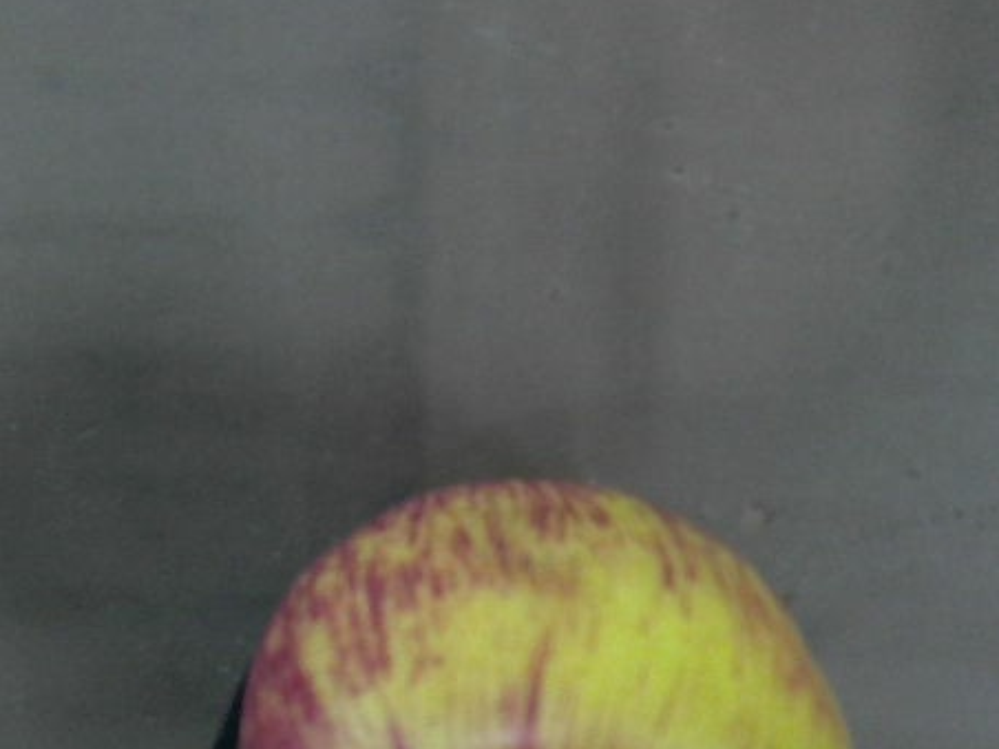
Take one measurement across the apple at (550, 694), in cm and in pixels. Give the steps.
True size ~ 6.2 cm
Edge pixels: (246, 694), (832, 694)
Size in the image = 832 - 246 = 586 px
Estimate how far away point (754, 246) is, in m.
0.143
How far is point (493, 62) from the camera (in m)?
0.141
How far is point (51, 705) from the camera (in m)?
0.165
